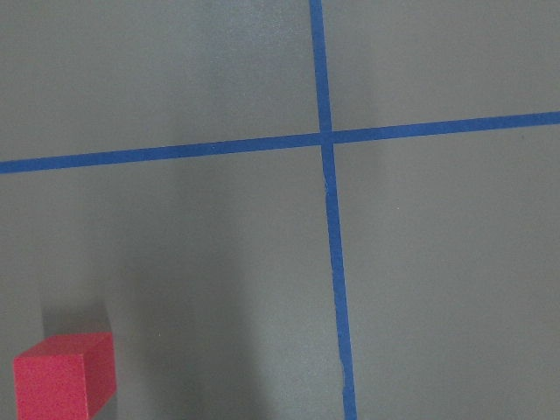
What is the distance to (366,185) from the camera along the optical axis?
1.092ft

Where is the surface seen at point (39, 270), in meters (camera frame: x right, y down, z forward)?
(-0.199, 0.052, 0.334)

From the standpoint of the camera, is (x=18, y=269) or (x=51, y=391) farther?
(x=18, y=269)

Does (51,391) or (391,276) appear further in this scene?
(391,276)

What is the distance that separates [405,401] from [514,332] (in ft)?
0.352

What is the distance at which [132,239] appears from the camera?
1.095ft

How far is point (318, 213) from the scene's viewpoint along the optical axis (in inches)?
13.12

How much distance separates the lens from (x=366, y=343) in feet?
1.096

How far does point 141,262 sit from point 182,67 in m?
0.164

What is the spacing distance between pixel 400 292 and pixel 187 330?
0.586 ft

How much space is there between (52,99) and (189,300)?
20.1 cm

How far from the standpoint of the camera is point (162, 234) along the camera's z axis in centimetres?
33.4

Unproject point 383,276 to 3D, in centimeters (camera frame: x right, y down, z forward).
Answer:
(8.6, 5.6, 33.4)

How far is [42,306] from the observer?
33.4 centimetres

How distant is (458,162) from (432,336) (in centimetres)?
14.6

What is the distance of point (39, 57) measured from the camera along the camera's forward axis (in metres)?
0.331

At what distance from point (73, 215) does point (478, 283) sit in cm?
33.9

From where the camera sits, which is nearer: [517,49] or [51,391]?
[51,391]

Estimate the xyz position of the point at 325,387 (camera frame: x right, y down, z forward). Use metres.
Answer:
(0.038, 0.148, 0.334)

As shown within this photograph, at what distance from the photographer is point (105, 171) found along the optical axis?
333mm

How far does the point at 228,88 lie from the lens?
33.2 cm
